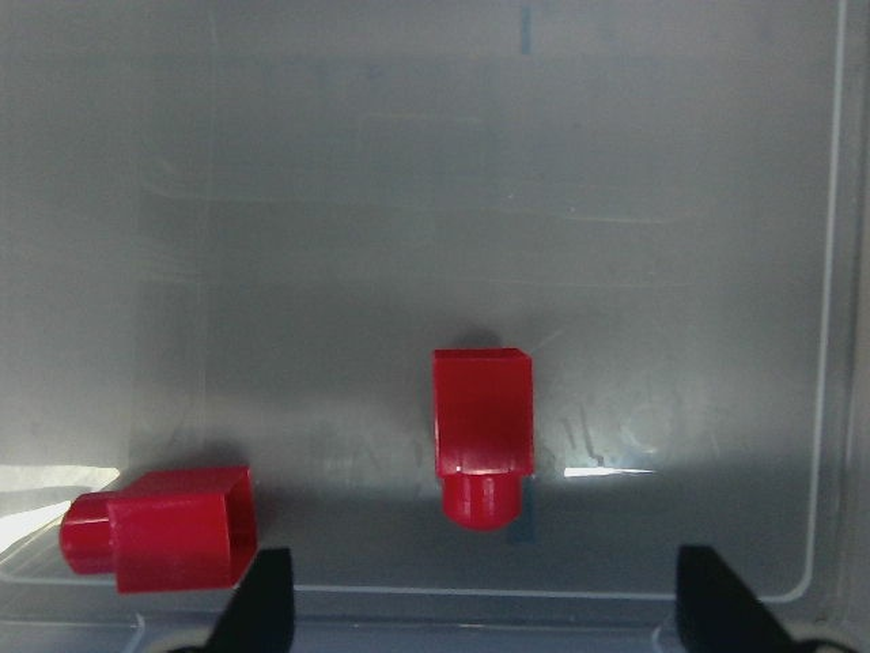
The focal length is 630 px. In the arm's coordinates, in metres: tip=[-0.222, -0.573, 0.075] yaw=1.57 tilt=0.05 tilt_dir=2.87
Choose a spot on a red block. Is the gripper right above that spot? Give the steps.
Red block: pixel (484, 449)
Going straight down, the gripper lands at: (476, 504)
Error right in the picture ≈ 0.002 m
Error up in the picture ≈ 0.018 m
Picture right, in the arm's axes = (cos(yaw), sin(yaw)) = (cos(1.57), sin(1.57)) = (0.001, 1.000)
Picture up, in the arm's axes = (-sin(yaw), cos(yaw)) = (-1.000, 0.001)
Move = error right × picture right + error up × picture up = 0.002 × (0.001, 1.000) + 0.018 × (-1.000, 0.001) = (-0.018, 0.002) m
Goal = tip + move = (-0.222, -0.573) + (-0.018, 0.002) = (-0.240, -0.571) m
Distance to move = √((-0.018)² + 0.002²) = 0.018 m
Lined up (within 0.02 m)? 0.018 < 0.02, so yes
